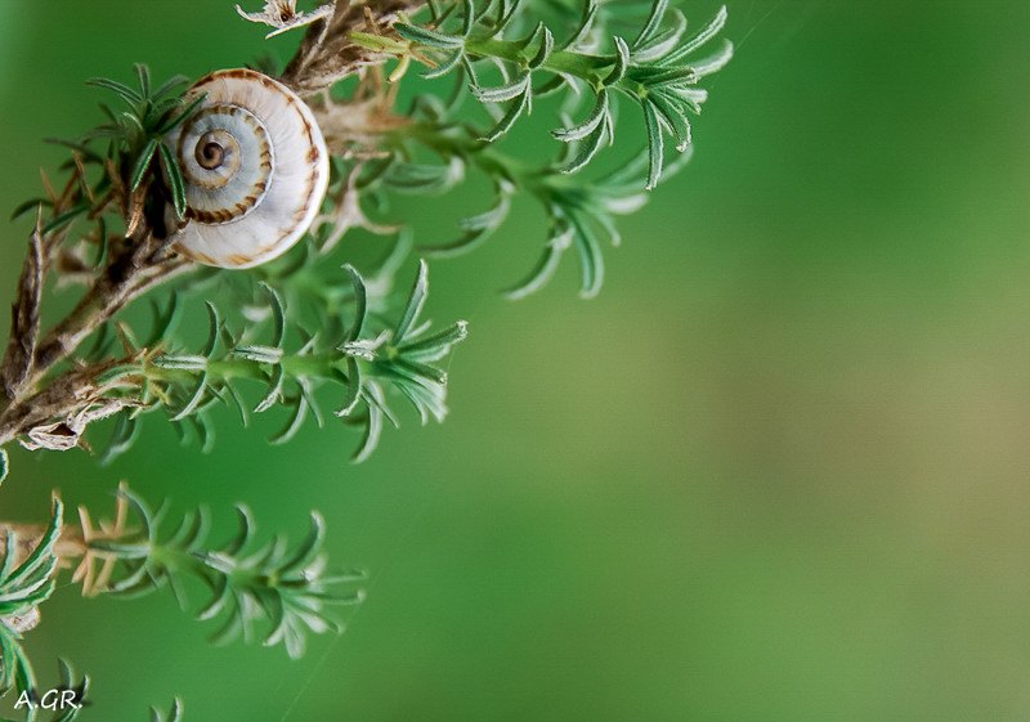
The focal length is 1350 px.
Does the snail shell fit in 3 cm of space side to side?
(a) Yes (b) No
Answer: a
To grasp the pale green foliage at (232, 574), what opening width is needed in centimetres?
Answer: 1.1 cm
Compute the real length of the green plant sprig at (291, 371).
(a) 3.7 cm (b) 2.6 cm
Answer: b
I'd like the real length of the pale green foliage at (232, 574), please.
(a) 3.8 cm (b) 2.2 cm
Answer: b
